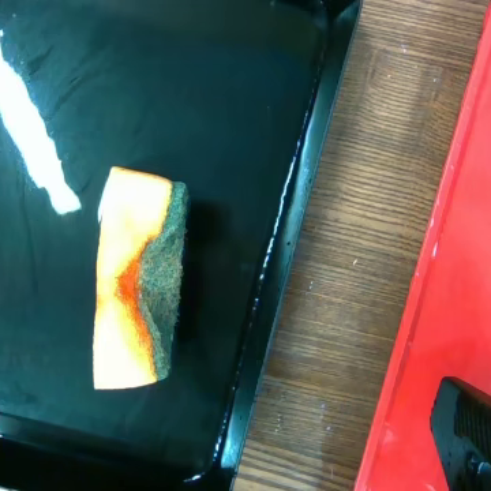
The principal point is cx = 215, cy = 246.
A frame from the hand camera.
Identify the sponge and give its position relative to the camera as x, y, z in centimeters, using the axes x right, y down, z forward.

(-2.9, -1.8, 18.5)

